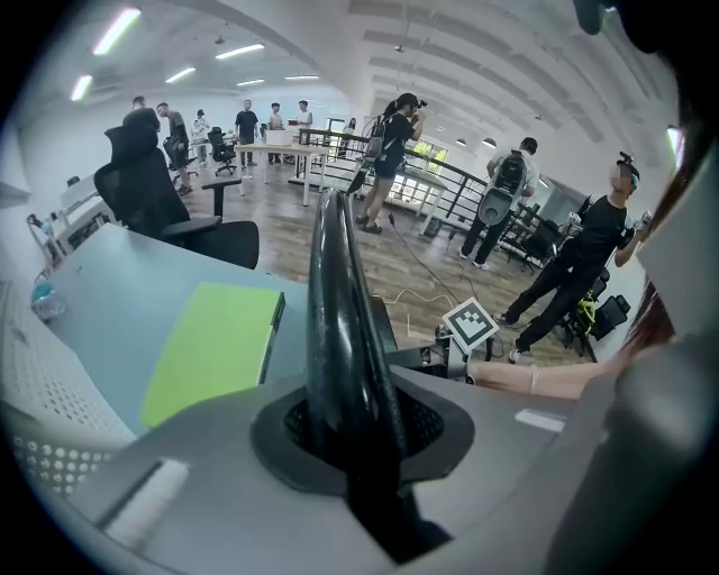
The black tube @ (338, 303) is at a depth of 10 centimeters.
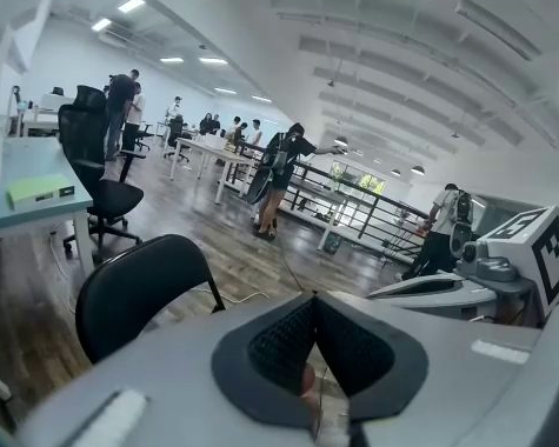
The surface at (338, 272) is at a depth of 207 centimeters.
